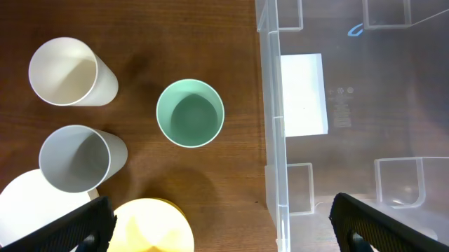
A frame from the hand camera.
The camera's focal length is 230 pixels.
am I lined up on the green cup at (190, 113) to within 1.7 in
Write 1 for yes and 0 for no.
0
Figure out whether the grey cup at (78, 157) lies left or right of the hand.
left
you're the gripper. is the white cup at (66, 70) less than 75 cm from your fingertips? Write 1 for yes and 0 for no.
1
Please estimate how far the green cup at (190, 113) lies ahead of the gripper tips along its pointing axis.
23.9 cm
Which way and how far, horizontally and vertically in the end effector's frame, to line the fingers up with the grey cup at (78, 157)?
19.8 cm left; 10.0 cm down
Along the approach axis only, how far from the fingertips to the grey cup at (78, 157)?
18.4 cm
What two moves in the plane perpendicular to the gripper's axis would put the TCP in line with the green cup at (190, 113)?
5.1 cm left; 5.8 cm down
